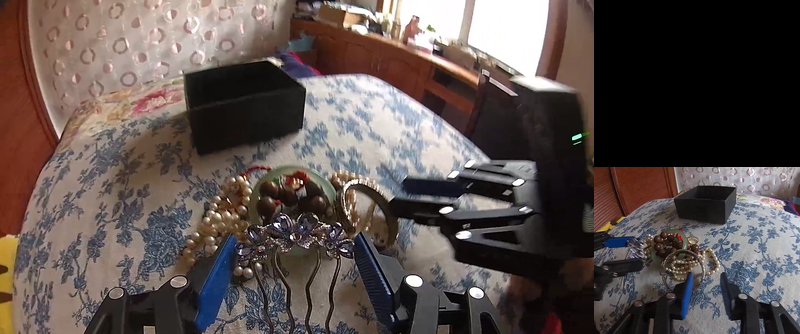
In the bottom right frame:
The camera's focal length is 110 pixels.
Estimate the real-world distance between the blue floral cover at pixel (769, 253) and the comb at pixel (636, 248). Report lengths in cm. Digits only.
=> 20.8
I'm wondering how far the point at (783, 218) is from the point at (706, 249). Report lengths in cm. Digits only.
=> 24.9
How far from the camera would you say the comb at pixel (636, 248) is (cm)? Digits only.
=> 13.3
